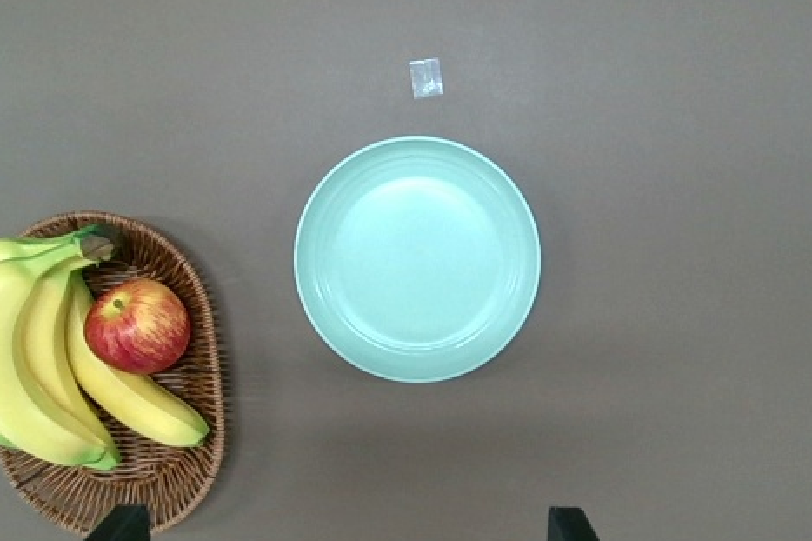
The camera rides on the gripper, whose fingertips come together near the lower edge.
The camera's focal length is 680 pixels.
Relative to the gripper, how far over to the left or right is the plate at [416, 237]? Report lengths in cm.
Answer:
2.9 cm to the right.
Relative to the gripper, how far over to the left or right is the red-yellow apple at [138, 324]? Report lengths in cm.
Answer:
18.4 cm to the left.
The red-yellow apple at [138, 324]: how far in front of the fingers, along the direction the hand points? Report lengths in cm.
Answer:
Still 34.6 cm.
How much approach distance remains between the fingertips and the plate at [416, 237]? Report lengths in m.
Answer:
0.397 m more.
